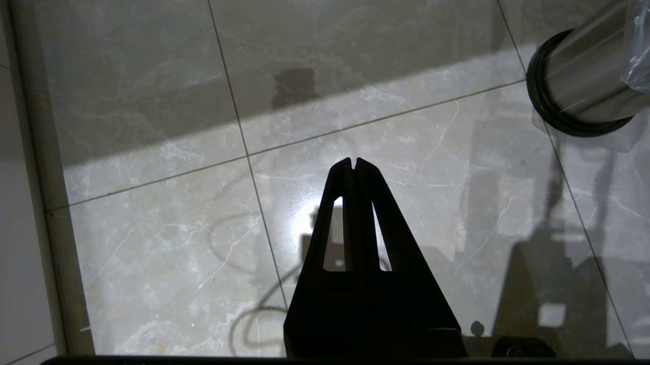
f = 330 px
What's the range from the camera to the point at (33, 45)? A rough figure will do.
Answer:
72 centimeters.
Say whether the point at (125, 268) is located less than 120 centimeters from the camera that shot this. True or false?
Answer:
True.
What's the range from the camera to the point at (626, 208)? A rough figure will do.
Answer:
66 centimeters.
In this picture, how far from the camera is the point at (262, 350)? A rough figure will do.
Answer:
63 centimeters.
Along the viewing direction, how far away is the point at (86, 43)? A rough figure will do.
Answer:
72 centimeters.
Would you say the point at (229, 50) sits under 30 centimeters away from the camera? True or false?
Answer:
False.
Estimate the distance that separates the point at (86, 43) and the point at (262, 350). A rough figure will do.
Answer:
75 centimeters.
